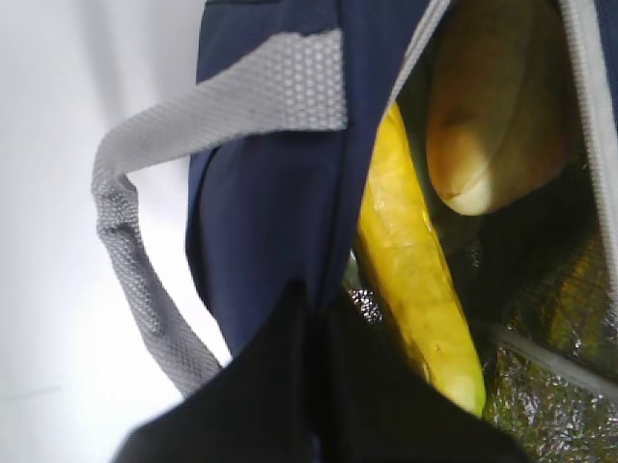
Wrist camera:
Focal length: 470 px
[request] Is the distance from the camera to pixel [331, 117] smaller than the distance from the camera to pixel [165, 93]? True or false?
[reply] true
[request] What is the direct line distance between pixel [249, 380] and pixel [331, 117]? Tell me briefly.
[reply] About 2.4 inches apart.
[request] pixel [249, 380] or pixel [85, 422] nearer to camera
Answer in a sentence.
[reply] Pretty sure it's pixel [249, 380].
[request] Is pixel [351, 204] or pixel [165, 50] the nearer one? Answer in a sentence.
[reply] Pixel [351, 204] is in front.
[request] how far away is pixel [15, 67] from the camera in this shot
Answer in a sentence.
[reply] It's about 10.8 inches away.
